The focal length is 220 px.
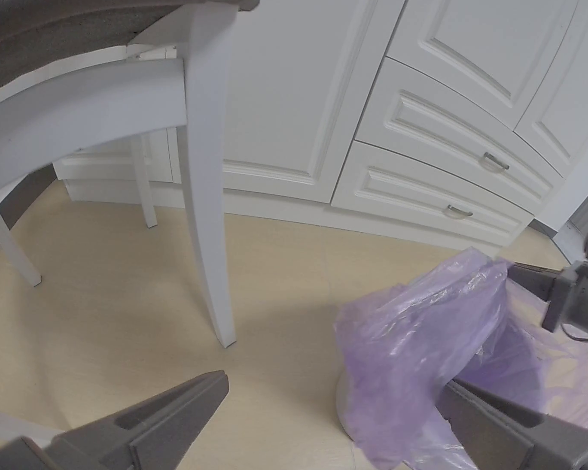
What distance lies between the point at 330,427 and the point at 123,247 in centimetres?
57.9

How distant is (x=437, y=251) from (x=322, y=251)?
437 mm

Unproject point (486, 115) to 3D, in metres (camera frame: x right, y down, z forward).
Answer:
(0.434, -0.304, 0.378)

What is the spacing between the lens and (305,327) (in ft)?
1.329

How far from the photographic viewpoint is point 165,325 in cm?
35.9

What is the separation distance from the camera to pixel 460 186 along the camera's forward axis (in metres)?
0.518

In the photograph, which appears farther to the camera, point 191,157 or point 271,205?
point 271,205

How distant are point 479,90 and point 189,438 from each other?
66.2 cm

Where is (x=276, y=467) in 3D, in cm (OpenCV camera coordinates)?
(-3.9, 33.1, 21.8)

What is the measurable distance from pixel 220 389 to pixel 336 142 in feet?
1.599

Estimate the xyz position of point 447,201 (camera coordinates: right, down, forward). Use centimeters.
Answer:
(43.9, -11.2, 55.4)

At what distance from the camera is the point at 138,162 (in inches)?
16.64

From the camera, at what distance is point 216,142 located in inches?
5.70

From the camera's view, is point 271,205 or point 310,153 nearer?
point 310,153

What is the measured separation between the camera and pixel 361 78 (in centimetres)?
37.6

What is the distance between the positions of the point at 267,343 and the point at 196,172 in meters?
0.323

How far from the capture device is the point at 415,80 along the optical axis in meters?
0.363

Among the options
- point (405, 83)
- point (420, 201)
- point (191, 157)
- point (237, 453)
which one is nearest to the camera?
point (191, 157)

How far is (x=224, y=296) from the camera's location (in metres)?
0.262

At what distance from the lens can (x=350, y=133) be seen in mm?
454

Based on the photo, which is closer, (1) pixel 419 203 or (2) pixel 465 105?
(2) pixel 465 105

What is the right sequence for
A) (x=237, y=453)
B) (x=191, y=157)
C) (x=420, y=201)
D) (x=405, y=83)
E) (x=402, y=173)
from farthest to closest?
(x=420, y=201) → (x=402, y=173) → (x=405, y=83) → (x=237, y=453) → (x=191, y=157)
